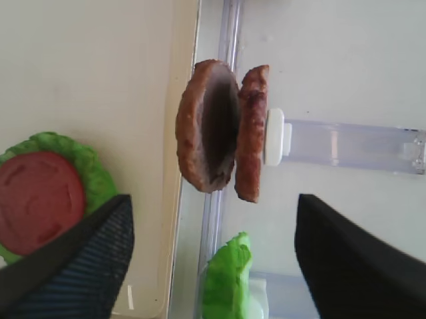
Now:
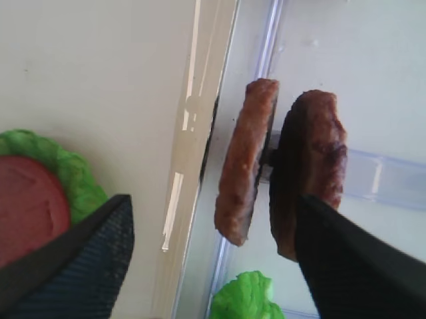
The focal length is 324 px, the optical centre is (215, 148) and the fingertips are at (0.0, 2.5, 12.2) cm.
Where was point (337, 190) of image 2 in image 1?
[259, 125]
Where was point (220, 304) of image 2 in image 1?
[214, 269]
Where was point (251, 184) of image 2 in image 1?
[197, 130]
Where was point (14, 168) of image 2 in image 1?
[42, 161]
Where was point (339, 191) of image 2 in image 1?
[260, 126]
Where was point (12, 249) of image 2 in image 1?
[43, 224]
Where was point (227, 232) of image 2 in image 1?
[188, 174]
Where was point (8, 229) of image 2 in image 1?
[38, 209]
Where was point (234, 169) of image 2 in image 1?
[183, 121]
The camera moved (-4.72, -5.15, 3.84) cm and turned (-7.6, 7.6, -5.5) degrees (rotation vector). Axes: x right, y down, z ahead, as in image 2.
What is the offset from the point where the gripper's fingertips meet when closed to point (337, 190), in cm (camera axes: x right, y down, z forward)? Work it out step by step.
Same point in image 1: (259, 125)
Lens distortion: small
Without the rotation = (259, 125) rotated by (7.6, -7.6, 5.5) degrees = (220, 84)
Parallax in x = 220 - 337 = -117 px
Pixels from centre = 220 - 215 = 5 px
Depth = (focal length * move right - pixels from centre * move ahead) / parallax = (324 * (-4.72) - 5 * 3.84) / (-117) = (-1529.28 - 19.2) / (-117) = -1548.48 / (-117) = 13.2 cm
Right of the camera = (x - centre x) * depth / focal length = (337 - 215) * 13.2 / 324 = 5.0 cm
Down from the camera = (y - centre y) * depth / focal length = (190 - 148) * 13.2 / 324 = 1.7 cm
From the fingertips = (right, down, depth) - fingertips = (5.0, 1.7, 13.2) - (0.0, 2.5, 12.2) = (5.0, -0.8, 1.0) cm
Would the fingertips close on that exact spot? no
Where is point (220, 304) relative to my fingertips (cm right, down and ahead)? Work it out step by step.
Same point in image 1: (214, 269)
Lens distortion: small
Without the rotation = (214, 269) rotated by (7.6, -7.6, 5.5) degrees = (162, 220)
Parallax in y = 220 - 304 = -84 px
Pixels from centre = 220 - 148 = 72 px
Depth = (focal length * move down - pixels from centre * move ahead) / parallax = (324 * (-5.15) - 72 * 3.84) / (-84) = (-1668.6 - 276.48) / (-84) = -1945.08 / (-84) = 23.2 cm
Right of the camera = (x - centre x) * depth / focal length = (220 - 215) * 23.2 / 324 = 0.4 cm
Down from the camera = (y - centre y) * depth / focal length = (304 - 148) * 23.2 / 324 = 11.2 cm
From the fingertips = (right, down, depth) - fingertips = (0.4, 11.2, 23.2) - (0.0, 2.5, 12.2) = (0.4, 8.7, 11.0) cm
Would the fingertips close on that exact spot? no
